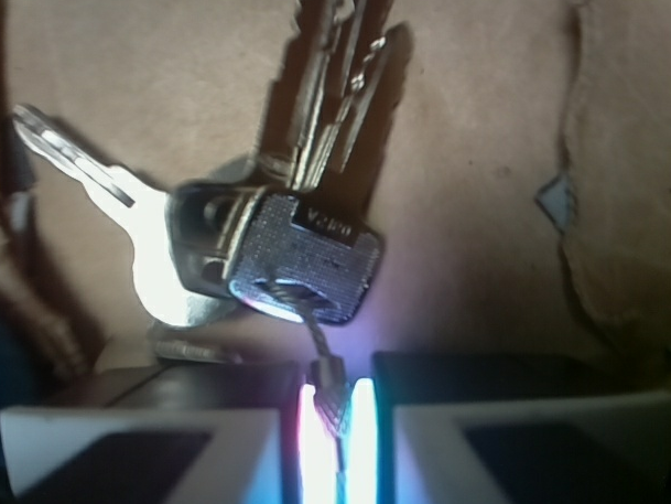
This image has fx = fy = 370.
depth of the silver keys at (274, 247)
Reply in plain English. The silver keys at (274, 247) appears at a camera distance of 2.4 in.
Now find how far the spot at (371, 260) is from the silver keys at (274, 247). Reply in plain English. The real-world distance between the silver keys at (274, 247) and the spot at (371, 260) is approximately 0.6 in.
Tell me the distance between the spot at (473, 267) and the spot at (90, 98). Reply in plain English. Going straight from the spot at (473, 267) to the spot at (90, 98) covers 2.9 in.
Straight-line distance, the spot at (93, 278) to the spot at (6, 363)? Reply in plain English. Measured in 3D, the distance from the spot at (93, 278) to the spot at (6, 363) is 0.9 in.
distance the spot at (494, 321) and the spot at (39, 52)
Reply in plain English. Measured in 3D, the distance from the spot at (494, 321) to the spot at (39, 52) is 3.8 in.
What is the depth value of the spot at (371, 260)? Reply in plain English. The spot at (371, 260) has a depth from the camera of 2.4 in.
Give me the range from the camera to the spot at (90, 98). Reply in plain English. Relative to the camera, the spot at (90, 98) sits at a depth of 2.4 in.
